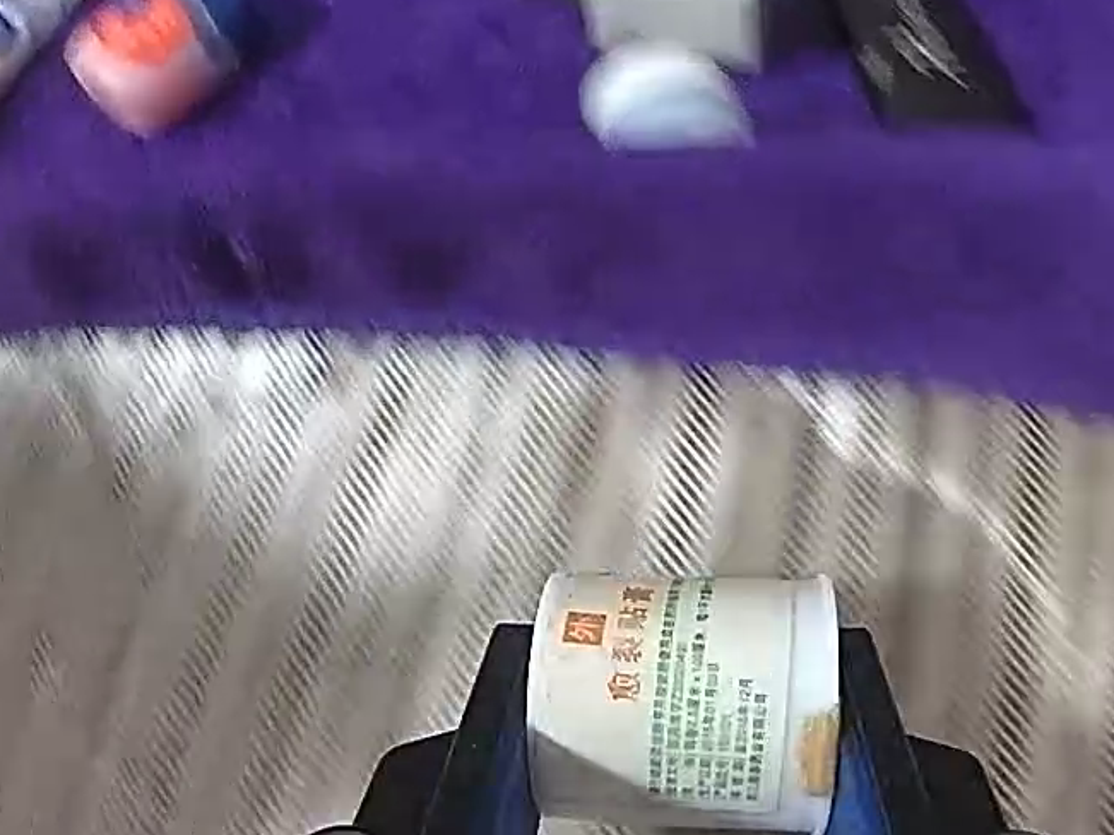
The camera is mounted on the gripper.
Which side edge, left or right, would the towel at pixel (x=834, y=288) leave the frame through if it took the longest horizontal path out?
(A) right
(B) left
(B) left
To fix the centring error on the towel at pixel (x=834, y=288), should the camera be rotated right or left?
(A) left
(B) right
(B) right
